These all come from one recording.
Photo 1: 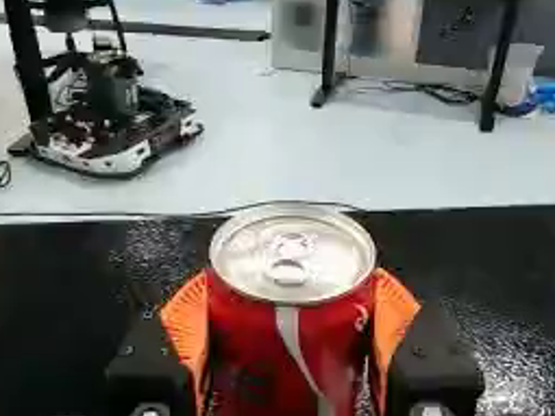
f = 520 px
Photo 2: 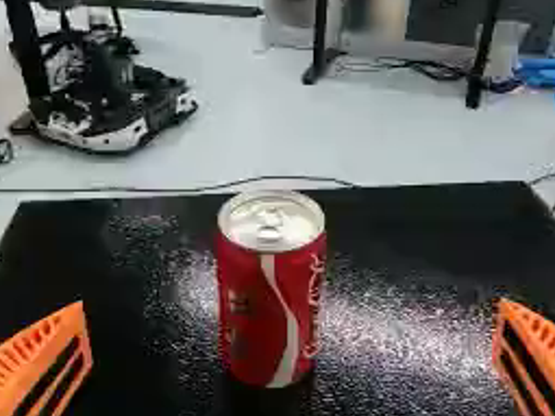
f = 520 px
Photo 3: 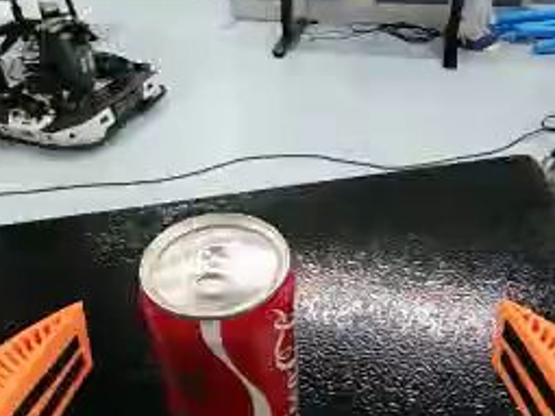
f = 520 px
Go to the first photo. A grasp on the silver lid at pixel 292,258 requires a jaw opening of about 5.3 centimeters.
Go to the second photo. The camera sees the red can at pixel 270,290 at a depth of 25.1 centimeters.
